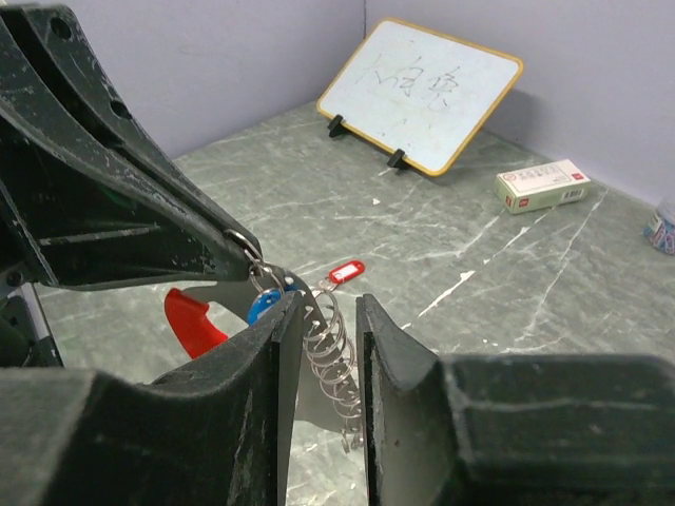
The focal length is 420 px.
Along the tool axis, the red oblong fob at (341, 274) sits beyond the tool tip by 217 millimetres.
